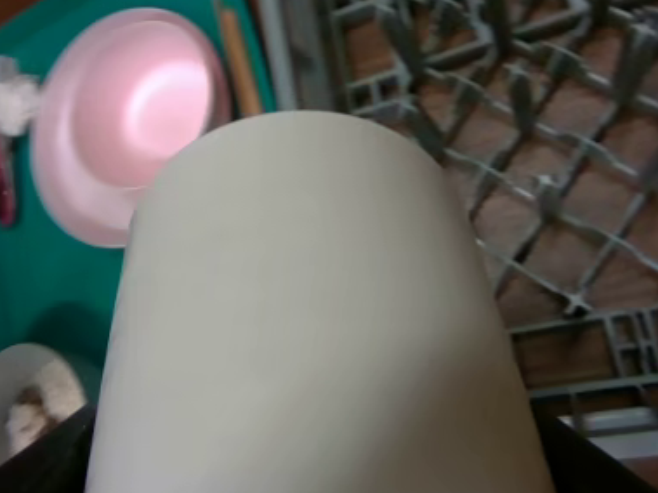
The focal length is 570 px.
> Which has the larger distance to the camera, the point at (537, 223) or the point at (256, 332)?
The point at (537, 223)
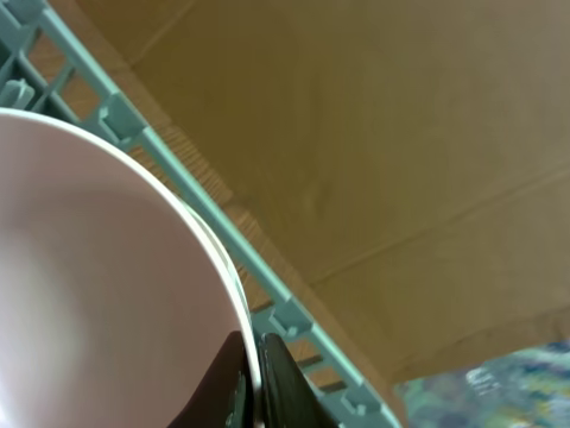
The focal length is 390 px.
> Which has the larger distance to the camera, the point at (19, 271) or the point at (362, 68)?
The point at (362, 68)
